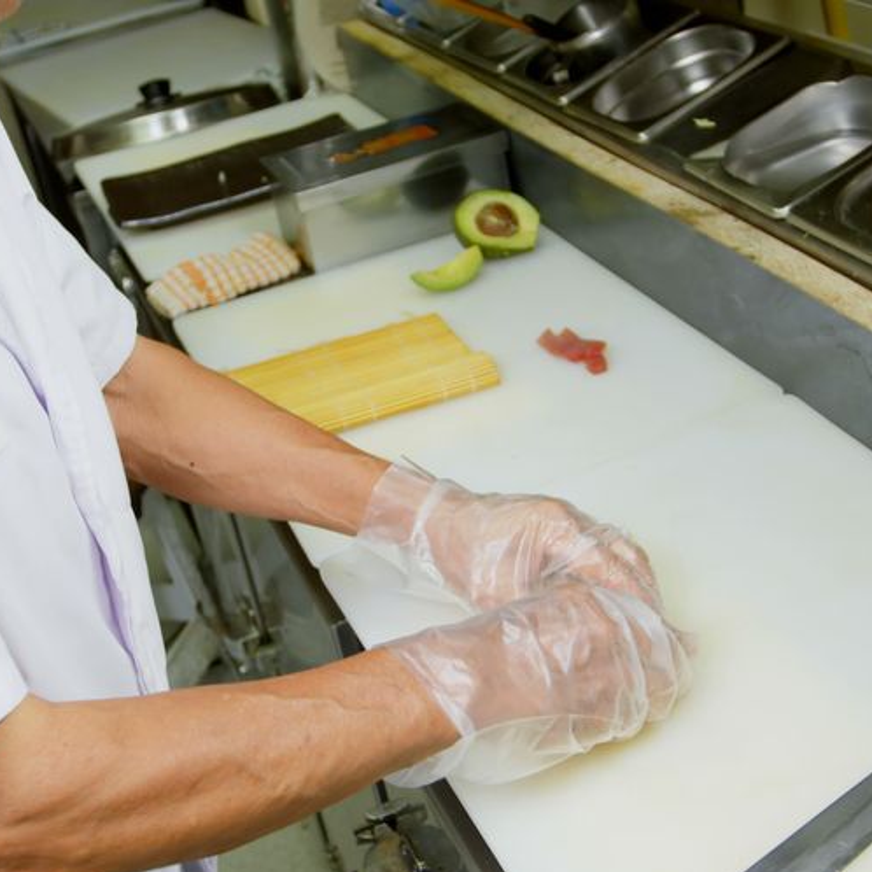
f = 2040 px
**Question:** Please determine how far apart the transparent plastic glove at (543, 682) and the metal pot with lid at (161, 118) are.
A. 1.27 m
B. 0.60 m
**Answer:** A

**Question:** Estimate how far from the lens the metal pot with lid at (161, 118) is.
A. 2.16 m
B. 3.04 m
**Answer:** A

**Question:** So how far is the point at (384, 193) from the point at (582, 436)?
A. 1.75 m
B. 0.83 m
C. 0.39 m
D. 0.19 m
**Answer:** C

